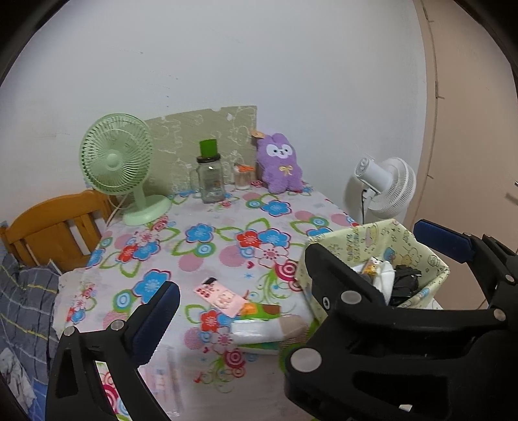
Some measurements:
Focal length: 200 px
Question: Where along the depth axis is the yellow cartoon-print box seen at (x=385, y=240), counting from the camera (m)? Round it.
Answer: 0.33 m

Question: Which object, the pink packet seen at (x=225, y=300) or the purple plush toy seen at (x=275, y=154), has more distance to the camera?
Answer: the purple plush toy

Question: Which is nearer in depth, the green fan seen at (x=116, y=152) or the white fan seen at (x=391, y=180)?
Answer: the green fan

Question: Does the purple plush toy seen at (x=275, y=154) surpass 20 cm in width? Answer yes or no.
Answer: no

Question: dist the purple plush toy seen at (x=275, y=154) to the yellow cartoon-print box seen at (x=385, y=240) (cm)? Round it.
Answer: 43 cm

